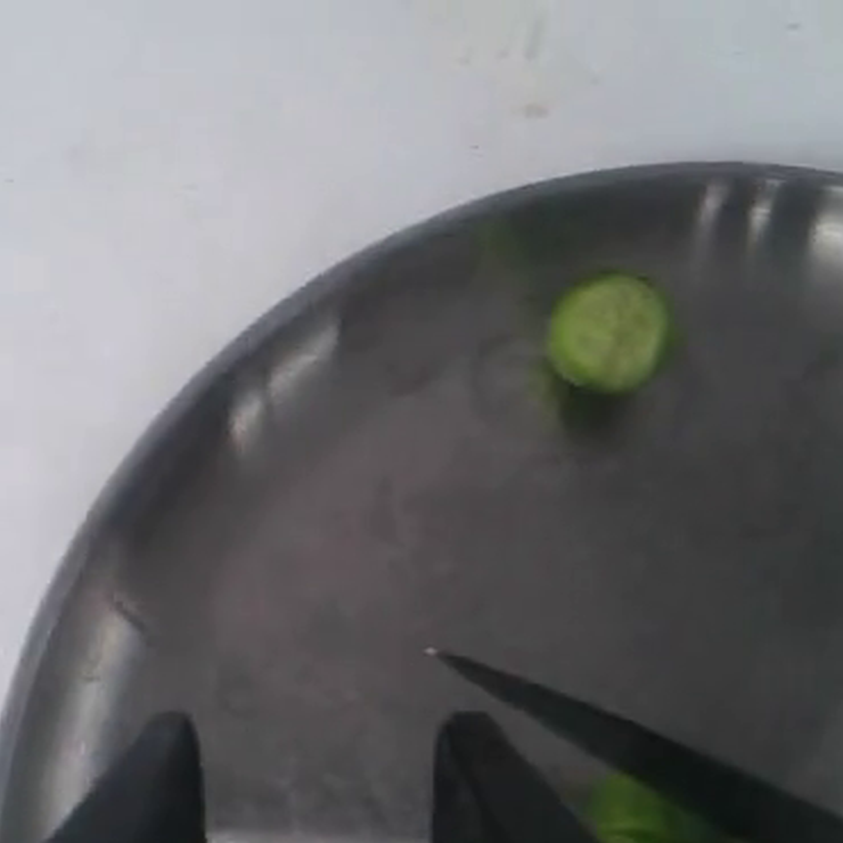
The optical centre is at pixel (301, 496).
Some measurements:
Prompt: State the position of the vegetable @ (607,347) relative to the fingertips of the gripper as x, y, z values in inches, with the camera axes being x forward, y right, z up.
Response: (3.5, 2.2, 2.3)

